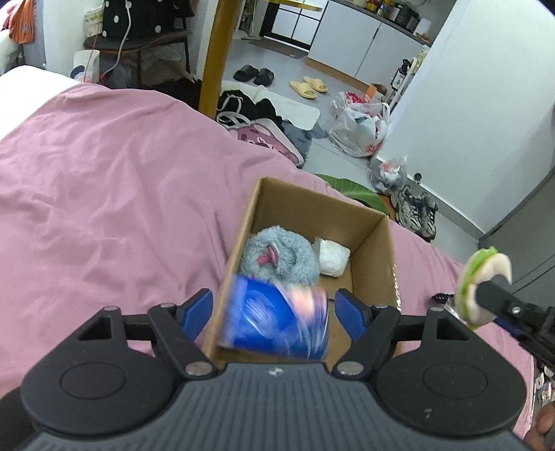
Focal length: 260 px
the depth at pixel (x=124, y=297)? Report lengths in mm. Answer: 234mm
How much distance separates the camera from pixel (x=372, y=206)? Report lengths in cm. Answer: 112.1cm
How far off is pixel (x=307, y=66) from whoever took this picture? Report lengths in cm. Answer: 201.2cm
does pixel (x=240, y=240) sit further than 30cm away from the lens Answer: no
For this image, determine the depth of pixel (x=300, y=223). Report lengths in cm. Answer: 30.3cm
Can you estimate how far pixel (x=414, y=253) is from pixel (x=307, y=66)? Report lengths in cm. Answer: 225.2cm
